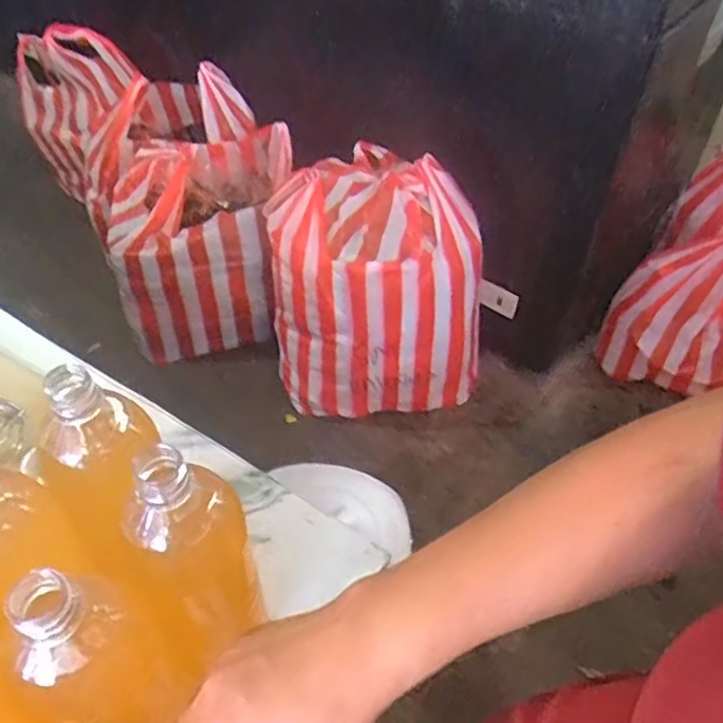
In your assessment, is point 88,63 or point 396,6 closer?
point 396,6

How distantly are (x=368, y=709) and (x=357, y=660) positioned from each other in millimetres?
23

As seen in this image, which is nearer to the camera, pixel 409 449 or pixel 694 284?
pixel 694 284

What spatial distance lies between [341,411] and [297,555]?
37.39 inches

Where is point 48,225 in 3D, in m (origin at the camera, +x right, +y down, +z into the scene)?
(-1.031, -0.447, 2.222)

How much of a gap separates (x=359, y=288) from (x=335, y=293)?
4.9 cm

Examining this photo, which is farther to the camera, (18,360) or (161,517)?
(18,360)

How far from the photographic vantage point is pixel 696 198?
1.562 m

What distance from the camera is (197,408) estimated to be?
1753 mm

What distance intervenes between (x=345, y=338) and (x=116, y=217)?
1.974ft

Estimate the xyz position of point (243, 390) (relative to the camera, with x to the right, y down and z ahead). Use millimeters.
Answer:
(-303, 75, 1734)

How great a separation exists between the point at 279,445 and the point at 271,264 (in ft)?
1.902

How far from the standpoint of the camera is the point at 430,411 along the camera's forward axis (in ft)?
5.072

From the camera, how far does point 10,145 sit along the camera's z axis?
2.118 meters

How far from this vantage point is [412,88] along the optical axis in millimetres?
1529

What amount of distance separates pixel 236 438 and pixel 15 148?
120.5cm

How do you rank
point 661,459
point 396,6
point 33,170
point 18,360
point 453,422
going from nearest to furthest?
point 661,459, point 18,360, point 396,6, point 453,422, point 33,170

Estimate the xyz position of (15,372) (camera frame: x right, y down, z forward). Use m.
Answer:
(-0.371, 0.012, 0.724)

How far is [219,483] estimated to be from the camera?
0.410 metres

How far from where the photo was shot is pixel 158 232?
1.411 metres

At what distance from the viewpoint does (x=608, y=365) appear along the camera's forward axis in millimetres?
1565

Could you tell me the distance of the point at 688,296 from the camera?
1439mm

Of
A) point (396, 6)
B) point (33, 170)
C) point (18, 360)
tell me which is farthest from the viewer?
point (33, 170)
